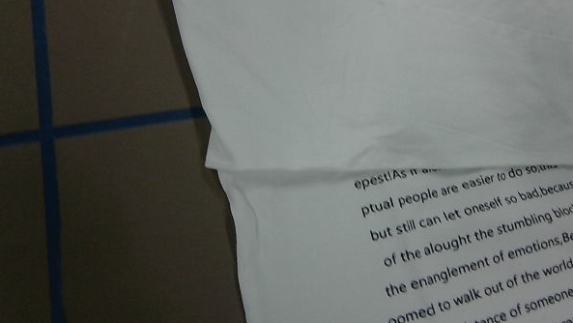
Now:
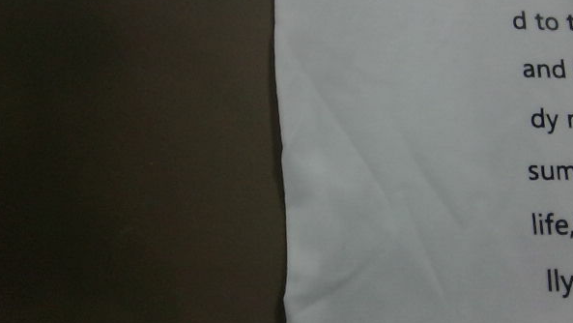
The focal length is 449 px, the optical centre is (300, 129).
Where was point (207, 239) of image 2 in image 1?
out of view
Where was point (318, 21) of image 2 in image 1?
out of view
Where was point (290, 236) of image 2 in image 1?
out of view
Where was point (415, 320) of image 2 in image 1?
out of view
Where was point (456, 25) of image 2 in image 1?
out of view
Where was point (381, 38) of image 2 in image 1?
out of view
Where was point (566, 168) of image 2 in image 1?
out of view
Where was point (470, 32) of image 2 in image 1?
out of view
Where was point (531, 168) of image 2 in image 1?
out of view
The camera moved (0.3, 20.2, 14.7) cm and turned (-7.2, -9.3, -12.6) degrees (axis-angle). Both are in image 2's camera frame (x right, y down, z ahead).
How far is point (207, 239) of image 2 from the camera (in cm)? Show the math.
In image 1: out of view, so can't triangulate
Depth by eye ≈ 17.3 cm
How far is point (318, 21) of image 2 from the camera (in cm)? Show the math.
In image 1: out of view, so can't triangulate
Depth by eye ≈ 19.2 cm
